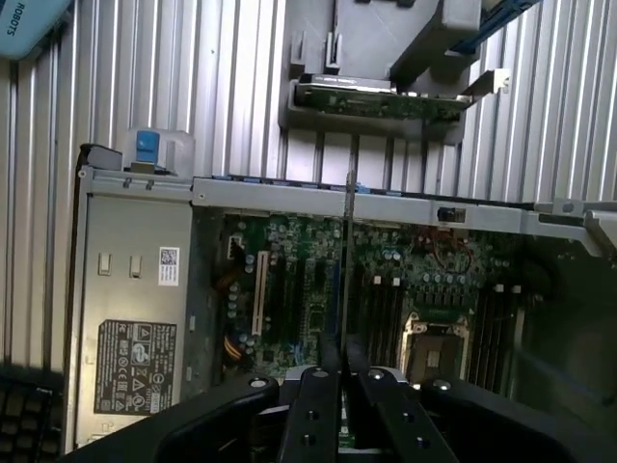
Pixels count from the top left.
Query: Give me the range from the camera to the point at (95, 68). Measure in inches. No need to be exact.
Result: 15 inches
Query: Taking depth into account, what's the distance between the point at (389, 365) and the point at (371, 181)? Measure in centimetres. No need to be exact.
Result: 20 centimetres
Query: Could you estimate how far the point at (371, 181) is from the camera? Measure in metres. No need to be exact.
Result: 0.42 metres
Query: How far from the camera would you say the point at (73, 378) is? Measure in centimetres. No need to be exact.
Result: 25 centimetres
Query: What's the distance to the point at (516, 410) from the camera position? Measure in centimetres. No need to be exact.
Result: 9 centimetres
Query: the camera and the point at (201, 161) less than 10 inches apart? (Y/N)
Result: N
